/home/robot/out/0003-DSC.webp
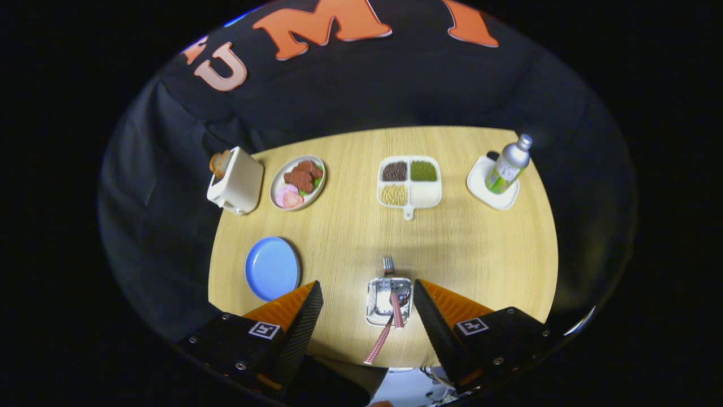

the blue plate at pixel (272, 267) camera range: 0.43 meters.
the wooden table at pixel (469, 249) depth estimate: 0.34 meters.
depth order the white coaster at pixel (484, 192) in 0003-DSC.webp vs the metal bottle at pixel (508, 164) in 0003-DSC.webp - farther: The white coaster.
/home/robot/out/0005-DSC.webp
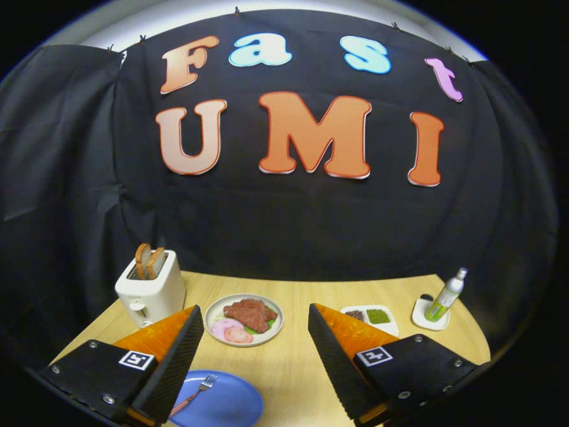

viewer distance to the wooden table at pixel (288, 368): 0.32 meters.
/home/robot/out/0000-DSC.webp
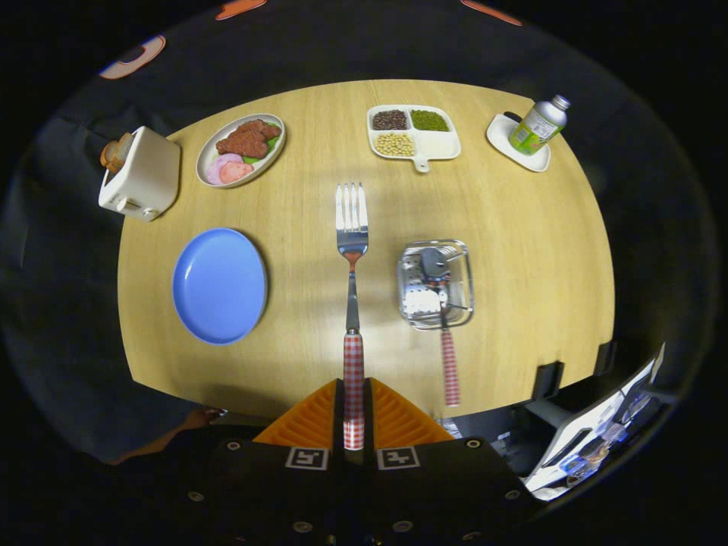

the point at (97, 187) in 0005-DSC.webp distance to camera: 0.63 meters.
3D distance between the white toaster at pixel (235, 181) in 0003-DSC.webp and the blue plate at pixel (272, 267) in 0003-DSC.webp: 0.32 meters.
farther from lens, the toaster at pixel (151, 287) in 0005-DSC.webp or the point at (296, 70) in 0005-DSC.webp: The point at (296, 70) in 0005-DSC.webp.
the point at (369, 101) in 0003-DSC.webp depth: 0.52 meters.
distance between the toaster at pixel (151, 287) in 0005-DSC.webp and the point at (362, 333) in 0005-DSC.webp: 0.42 meters.
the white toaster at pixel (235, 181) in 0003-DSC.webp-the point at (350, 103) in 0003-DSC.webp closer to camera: The white toaster at pixel (235, 181) in 0003-DSC.webp.
